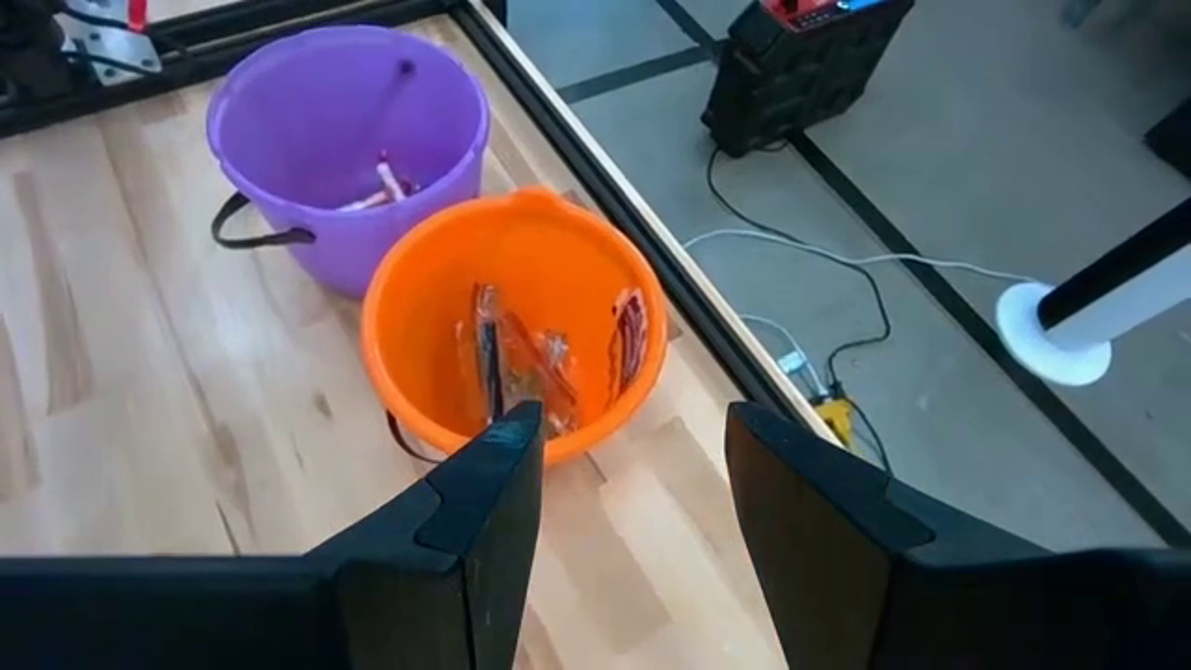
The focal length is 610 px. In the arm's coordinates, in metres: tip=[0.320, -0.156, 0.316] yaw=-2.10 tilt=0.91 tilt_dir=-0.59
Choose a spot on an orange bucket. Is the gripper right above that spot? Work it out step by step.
Orange bucket: pixel (523, 242)
Going straight down, the gripper lands at: (570, 622)
Error right in the image ≈ -0.039 m
Error up in the image ≈ 0.213 m
Image right, in the arm's axes = (cos(yaw), sin(yaw)) = (cos(-2.10), sin(-2.10)) = (-0.505, -0.863)
Image up, in the arm's axes = (-sin(yaw), cos(yaw)) = (0.863, -0.505)
Move = error right · image right + error up · image up = -0.039 · (-0.505, -0.863) + 0.213 · (0.863, -0.505) = (0.204, -0.074) m
Target = tip + move = (0.320, -0.156) + (0.204, -0.074) = (0.524, -0.230) m
Length of the move = √(0.204² + (-0.074)²) = 0.217 m
Lined up (within 0.02 m)? 0.217 ≥ 0.02, so no
